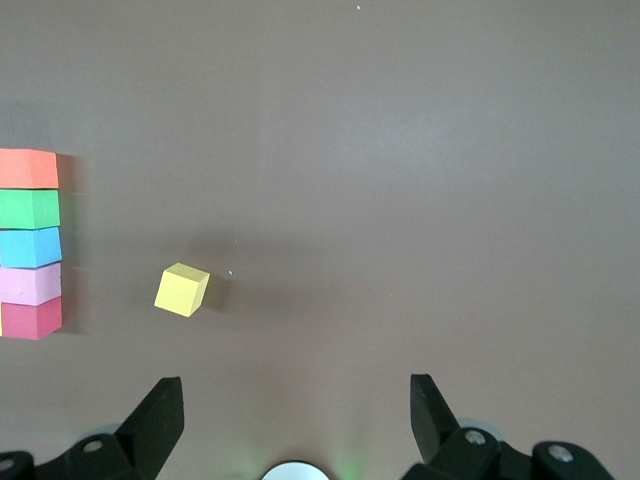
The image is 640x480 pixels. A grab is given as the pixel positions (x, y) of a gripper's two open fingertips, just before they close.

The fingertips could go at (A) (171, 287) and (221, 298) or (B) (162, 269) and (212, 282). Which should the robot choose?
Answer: B

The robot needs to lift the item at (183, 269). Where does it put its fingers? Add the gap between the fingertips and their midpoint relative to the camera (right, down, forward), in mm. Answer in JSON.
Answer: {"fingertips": [[161, 274], [210, 293]], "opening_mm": 88, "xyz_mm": [-229, 71, 646]}

